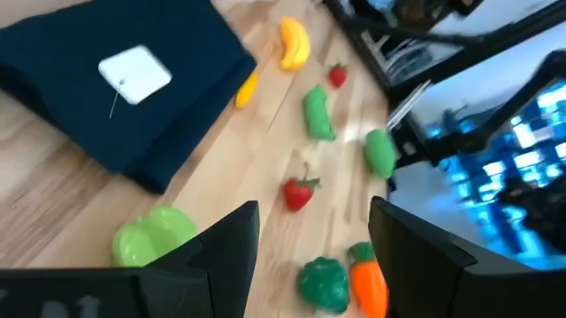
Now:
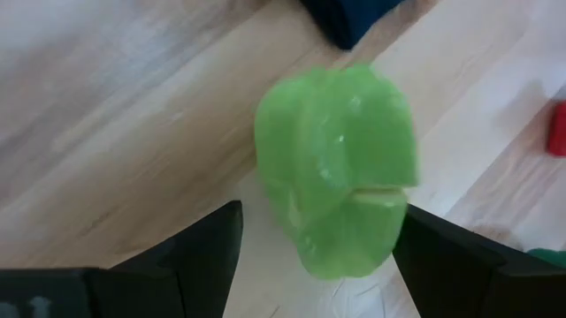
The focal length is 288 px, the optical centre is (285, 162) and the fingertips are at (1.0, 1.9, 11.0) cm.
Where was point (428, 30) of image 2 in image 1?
[203, 171]
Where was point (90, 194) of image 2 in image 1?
out of view
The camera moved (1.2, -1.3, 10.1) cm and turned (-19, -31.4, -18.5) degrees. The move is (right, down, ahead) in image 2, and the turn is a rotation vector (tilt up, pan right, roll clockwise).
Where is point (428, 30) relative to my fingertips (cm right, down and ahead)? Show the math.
In image 1: (203, 171)
Lens distortion: small
With the camera's turn undone = (203, 171) rotated by (19, 31.4, 18.5) degrees = (382, 70)
Shift in x = 382 - 428 = -46 px
Pixels from centre = 382 - 285 = 97 px
Depth = (focal length * move right - pixels from centre * move ahead) / shift = (288 * 1.2 - 97 * 10.1) / (-46) = (345.6 - 979.7) / (-46) = -634.1 / (-46) = 13.8 cm
Right of the camera = (x - centre x) * depth / focal length = (428 - 285) * 13.8 / 288 = 6.9 cm
Down from the camera = (y - centre y) * depth / focal length = (30 - 162) * 13.8 / 288 = -6.3 cm
From the fingertips = (right, down, depth) - fingertips = (6.9, -6.3, 13.8) - (1.0, 1.9, 11.0) = (5.9, -8.2, 2.8) cm
Would the fingertips close on that exact spot? no
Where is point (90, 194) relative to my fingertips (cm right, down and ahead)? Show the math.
In image 1: out of view, so can't triangulate
Depth ~ 9.5 cm
Right of the camera = (x - centre x) * depth / focal length = (90 - 285) * 9.5 / 288 = -6.4 cm
Down from the camera = (y - centre y) * depth / focal length = (194 - 162) * 9.5 / 288 = 1.1 cm
From the fingertips = (right, down, depth) - fingertips = (-6.4, 1.1, 9.5) - (1.0, 1.9, 11.0) = (-7.4, -0.8, -1.5) cm
Would the fingertips close on that exact spot? no
